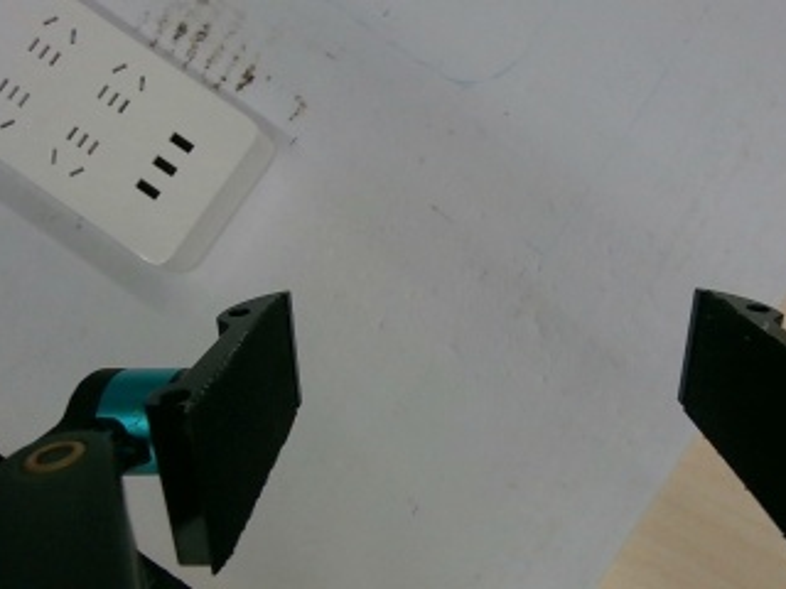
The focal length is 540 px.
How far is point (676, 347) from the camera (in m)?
0.286
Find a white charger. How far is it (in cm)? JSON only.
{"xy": [38, 79], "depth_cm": 25.9}
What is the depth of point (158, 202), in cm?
25.6
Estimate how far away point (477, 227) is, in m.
0.287
